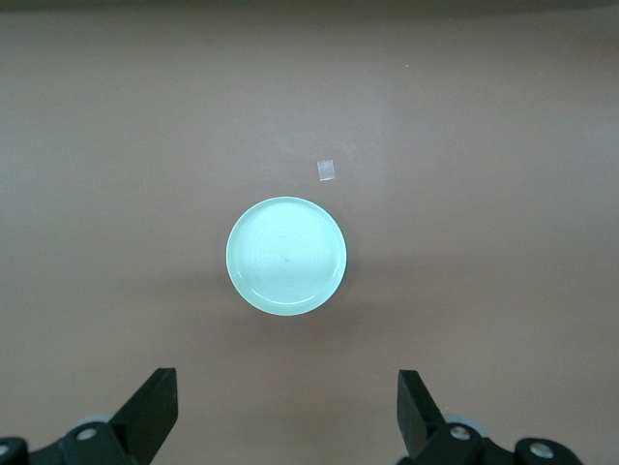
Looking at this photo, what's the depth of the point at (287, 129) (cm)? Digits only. 56.7
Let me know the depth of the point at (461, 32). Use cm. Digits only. 55.3
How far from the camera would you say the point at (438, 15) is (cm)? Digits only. 54.9
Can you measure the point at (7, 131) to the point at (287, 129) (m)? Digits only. 0.424
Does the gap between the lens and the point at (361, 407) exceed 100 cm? No.
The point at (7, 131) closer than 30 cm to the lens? No.
